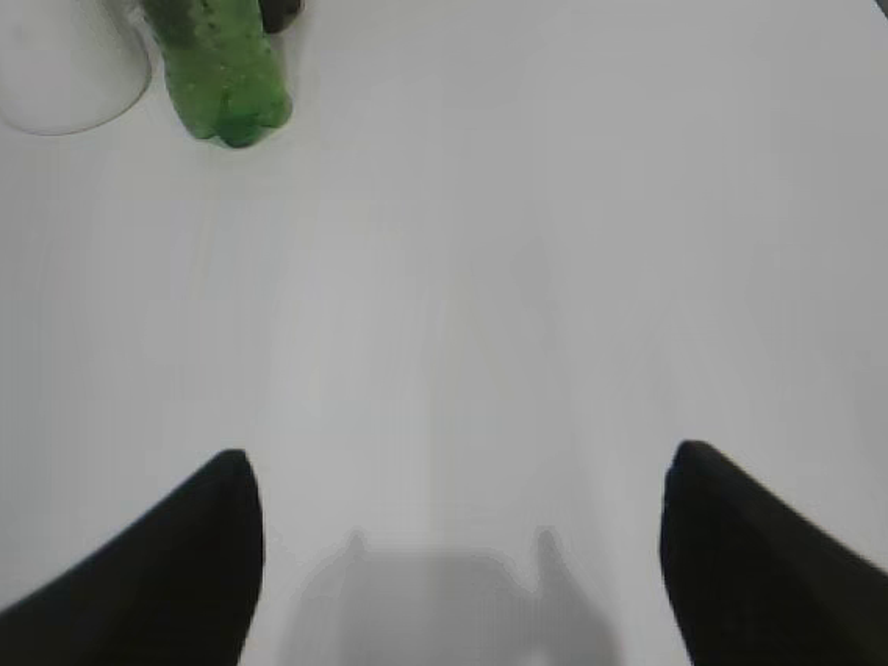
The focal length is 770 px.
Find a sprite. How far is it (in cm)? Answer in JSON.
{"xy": [218, 71], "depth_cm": 36.7}
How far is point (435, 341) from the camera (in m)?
0.326
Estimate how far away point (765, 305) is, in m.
0.334
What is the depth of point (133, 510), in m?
0.285
